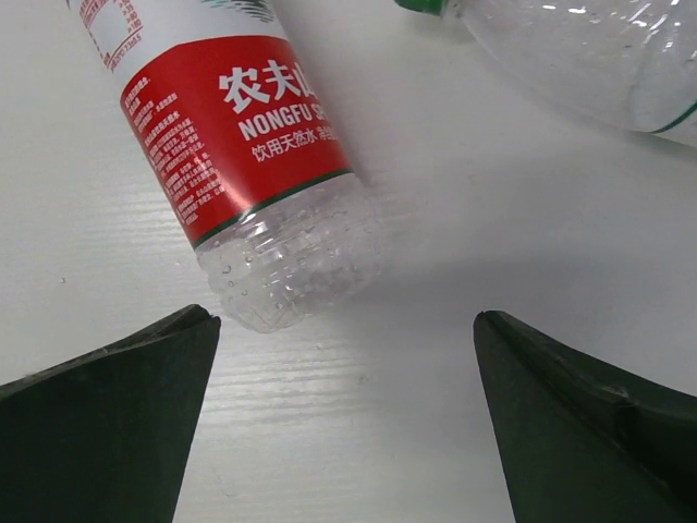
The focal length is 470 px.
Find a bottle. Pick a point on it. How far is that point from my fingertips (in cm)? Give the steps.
Where the fingertips would meet: pixel (343, 317), depth ≈ 14.9 cm
Bottle: pixel (224, 113), depth ≈ 13.9 cm
Forward = object depth − fingertip depth = 13.9 − 14.9 = -1.0 cm
Right of the fingertips ≈ -3.5 cm
Down from the fingertips ≈ -6.1 cm
Distance = √(forward² + right² + down²) = √((-1.0)² + (-3.5)² + (-6.1)²) = 7.1 cm
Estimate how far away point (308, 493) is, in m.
0.217
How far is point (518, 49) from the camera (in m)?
0.168
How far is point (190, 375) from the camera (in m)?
0.127
